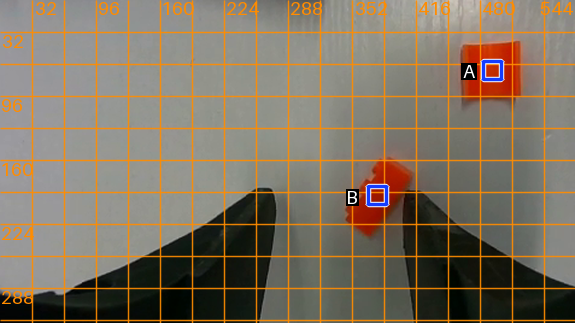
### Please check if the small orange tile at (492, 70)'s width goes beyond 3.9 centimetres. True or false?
false

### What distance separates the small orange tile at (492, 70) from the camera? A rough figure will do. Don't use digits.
fourteen centimetres

